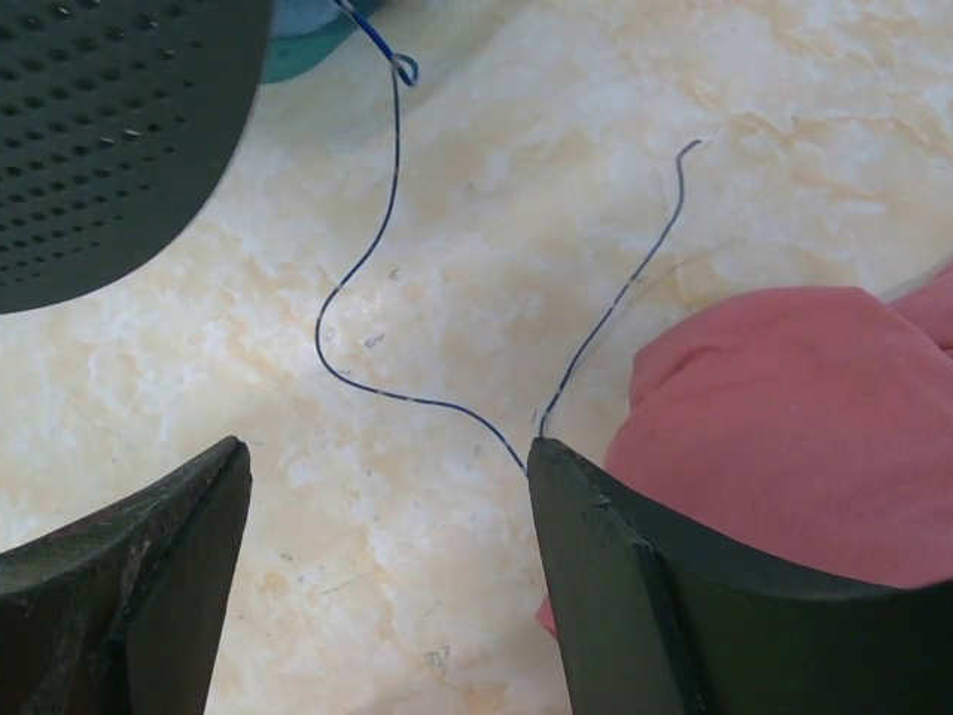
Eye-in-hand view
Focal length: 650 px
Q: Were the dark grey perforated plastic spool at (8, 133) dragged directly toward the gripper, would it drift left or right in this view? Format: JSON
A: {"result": "right"}
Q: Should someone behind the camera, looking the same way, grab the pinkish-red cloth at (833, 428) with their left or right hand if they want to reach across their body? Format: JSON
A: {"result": "left"}
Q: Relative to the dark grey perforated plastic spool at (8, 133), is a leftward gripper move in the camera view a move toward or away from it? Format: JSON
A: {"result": "toward"}
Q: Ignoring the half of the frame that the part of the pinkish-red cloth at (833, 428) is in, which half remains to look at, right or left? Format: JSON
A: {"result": "left"}
